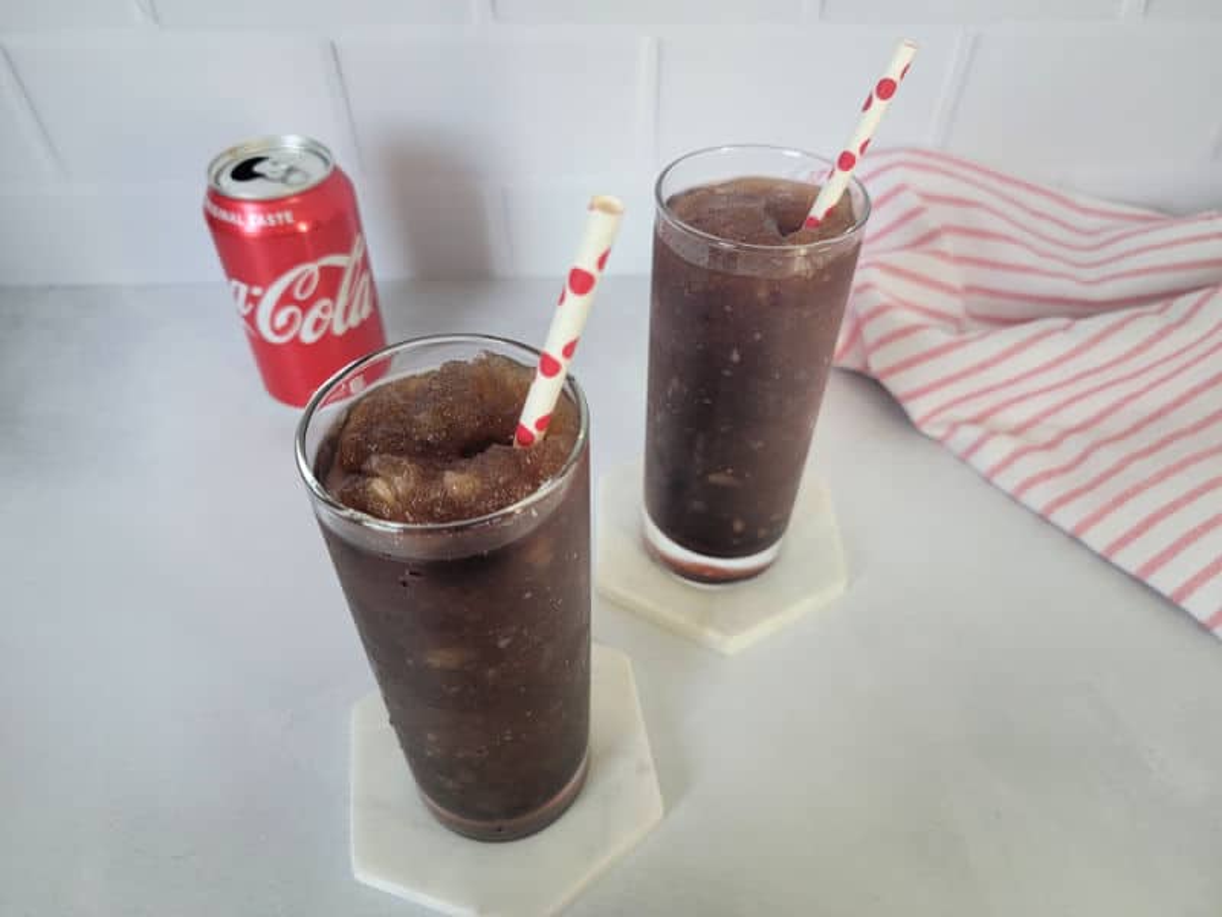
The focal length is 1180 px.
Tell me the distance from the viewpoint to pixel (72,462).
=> 54.1 centimetres
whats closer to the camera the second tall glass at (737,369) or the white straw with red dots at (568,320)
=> the white straw with red dots
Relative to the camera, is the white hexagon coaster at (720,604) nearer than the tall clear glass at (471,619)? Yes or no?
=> no
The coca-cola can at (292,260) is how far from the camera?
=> 50.7 centimetres
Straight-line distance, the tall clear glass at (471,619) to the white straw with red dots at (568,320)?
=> 9.0 centimetres
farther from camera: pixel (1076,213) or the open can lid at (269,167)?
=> pixel (1076,213)
